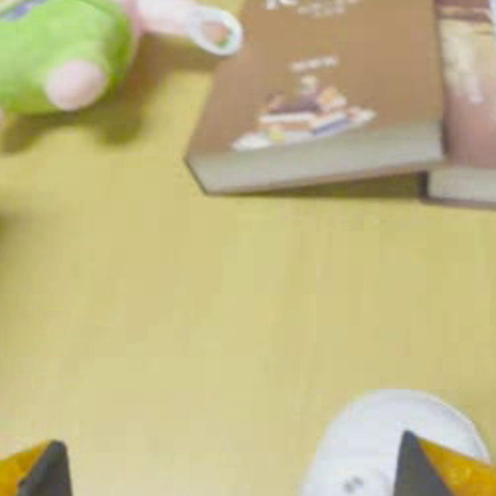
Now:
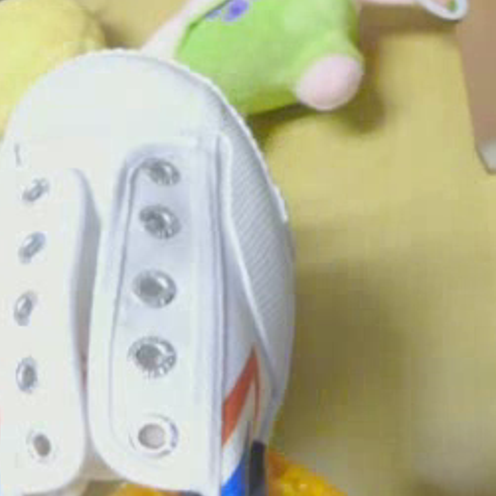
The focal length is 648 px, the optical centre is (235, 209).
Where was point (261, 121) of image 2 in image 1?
[32, 122]
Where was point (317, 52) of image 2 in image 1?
[68, 56]
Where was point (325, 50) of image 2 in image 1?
[75, 55]
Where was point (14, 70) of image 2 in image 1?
out of view
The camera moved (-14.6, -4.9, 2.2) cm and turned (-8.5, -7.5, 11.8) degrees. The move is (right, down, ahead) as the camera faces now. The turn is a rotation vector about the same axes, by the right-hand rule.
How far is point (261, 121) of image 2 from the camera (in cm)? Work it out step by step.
Match in image 1: (32, 122)
Lens distortion: too large to triangulate
Estimated depth ≈ 49.4 cm
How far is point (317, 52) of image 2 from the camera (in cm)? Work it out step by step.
Match in image 1: (68, 56)
Lens distortion: too large to triangulate
Estimated depth ≈ 40.5 cm
